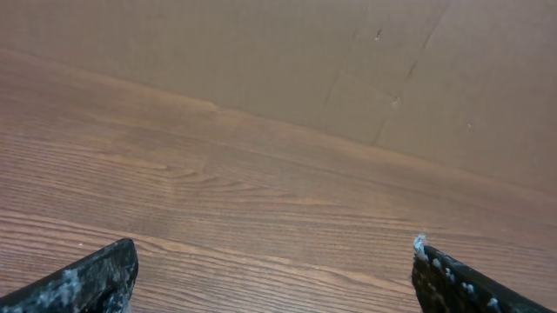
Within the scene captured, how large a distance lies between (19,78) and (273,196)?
18.24 inches

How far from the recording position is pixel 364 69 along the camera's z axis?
1.902ft

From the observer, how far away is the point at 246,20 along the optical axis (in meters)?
0.524

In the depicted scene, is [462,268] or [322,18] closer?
[462,268]

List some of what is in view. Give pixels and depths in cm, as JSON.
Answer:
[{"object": "brown board", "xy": [260, 52], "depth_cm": 55.5}]

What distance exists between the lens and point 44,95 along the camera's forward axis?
1.453 feet

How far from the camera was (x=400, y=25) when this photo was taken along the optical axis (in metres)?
0.539

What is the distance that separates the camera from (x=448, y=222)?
1.541 feet

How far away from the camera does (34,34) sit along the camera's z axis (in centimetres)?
51.8

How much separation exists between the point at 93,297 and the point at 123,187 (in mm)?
290

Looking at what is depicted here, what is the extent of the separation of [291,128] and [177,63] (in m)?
0.263

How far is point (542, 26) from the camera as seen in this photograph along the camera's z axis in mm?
546

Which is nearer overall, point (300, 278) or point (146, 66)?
point (300, 278)

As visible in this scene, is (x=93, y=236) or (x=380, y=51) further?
(x=380, y=51)

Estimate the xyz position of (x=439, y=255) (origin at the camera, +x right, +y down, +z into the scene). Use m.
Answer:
(0.047, 0.029, 0.083)

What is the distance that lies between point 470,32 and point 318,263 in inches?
21.35

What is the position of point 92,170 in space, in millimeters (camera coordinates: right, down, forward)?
(-224, 17, 337)

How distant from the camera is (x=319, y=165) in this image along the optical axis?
1.661 ft
